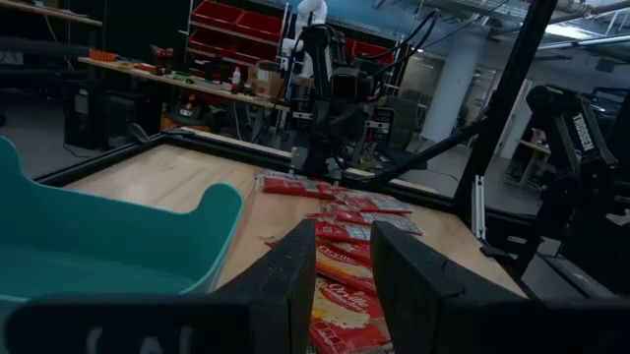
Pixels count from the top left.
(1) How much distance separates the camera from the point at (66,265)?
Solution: Maybe 31.5 cm.
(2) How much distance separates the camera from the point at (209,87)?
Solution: Maybe 291.6 cm.
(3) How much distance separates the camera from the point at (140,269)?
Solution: Maybe 32.7 cm.
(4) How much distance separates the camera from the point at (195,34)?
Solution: Maybe 374.8 cm.
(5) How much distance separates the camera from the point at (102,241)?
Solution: Maybe 32.3 cm.
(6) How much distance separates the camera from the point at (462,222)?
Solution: Maybe 75.3 cm.
